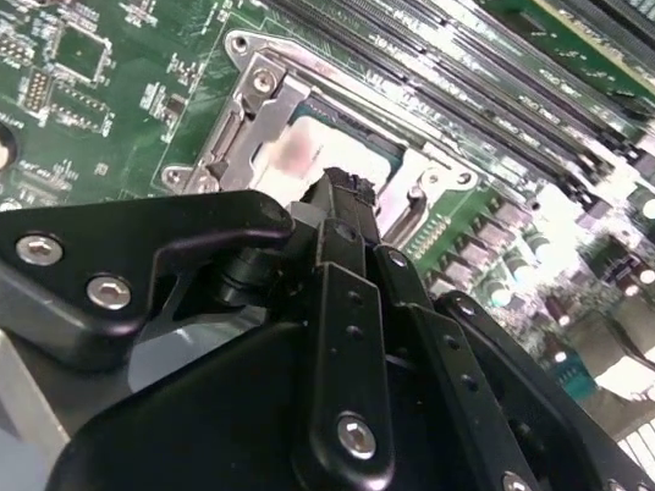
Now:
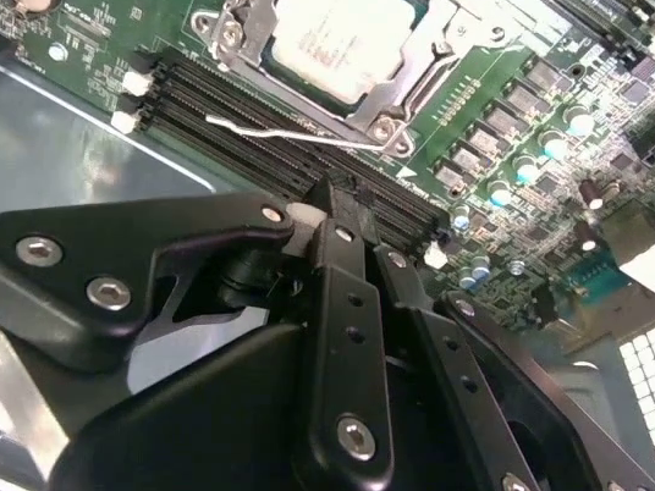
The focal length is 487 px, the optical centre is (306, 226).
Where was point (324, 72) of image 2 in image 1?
hidden
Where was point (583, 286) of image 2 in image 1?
hidden
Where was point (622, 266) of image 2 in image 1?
[598, 379]
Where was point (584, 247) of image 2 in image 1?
[557, 358]
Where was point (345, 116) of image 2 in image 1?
hidden
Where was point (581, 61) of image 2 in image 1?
[538, 197]
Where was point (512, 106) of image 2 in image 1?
[482, 240]
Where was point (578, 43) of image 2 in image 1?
[535, 182]
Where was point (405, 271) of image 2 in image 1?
on the gripper
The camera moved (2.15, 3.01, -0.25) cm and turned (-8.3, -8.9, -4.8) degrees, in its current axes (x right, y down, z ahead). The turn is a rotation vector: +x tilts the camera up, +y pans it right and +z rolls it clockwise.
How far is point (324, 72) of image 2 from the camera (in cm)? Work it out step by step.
Same point in image 1: hidden, so can't triangulate
Estimated depth: about 18.2 cm
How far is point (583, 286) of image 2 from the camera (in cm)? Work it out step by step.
Same point in image 1: hidden, so can't triangulate
Estimated depth: about 22.4 cm
